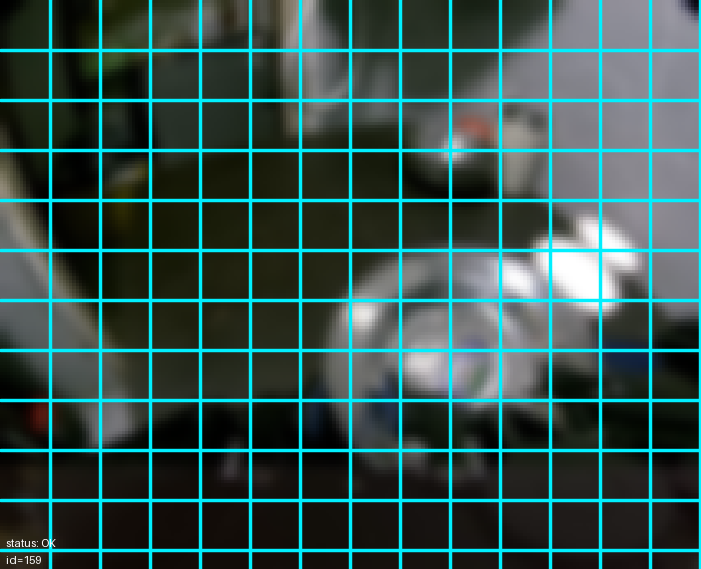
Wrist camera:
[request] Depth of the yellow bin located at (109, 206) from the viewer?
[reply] The z-distance from the camera to the yellow bin located at (109, 206) is 1.212 meters.
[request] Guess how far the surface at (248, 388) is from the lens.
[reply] The surface at (248, 388) lies at roughly 0.192 meters from the camera.
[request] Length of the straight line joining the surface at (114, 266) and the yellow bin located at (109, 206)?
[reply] Going straight from the surface at (114, 266) to the yellow bin located at (109, 206) covers 0.300 meters.
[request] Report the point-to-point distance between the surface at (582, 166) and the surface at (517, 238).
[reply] A string stretched from the surface at (582, 166) to the surface at (517, 238) would measure 0.146 meters.
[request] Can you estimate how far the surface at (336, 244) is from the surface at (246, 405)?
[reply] Between the surface at (246, 405) and the surface at (336, 244), the distance is 0.159 meters.
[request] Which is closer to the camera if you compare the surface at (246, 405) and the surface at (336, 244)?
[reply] Out of the surface at (246, 405) and the surface at (336, 244), closest to the camera is the surface at (246, 405).
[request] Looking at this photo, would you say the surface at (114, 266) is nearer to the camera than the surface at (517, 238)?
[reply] no
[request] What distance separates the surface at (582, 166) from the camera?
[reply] From the viewpoint of this photo, the surface at (582, 166) is 0.306 meters away.
